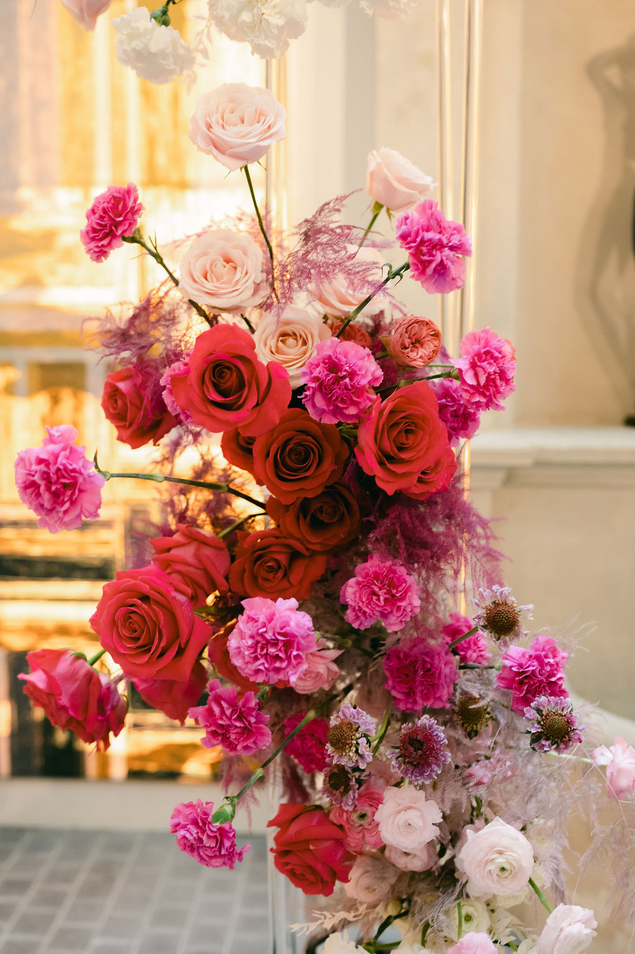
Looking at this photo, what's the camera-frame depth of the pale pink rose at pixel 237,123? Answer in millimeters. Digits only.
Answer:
784
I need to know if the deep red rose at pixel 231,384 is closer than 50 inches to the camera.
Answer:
Yep.
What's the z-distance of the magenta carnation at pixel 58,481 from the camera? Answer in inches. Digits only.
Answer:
31.3
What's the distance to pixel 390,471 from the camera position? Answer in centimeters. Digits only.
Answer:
76.4
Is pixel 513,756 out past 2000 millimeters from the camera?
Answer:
Nope.
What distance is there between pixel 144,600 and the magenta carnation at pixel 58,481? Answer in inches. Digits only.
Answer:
3.9
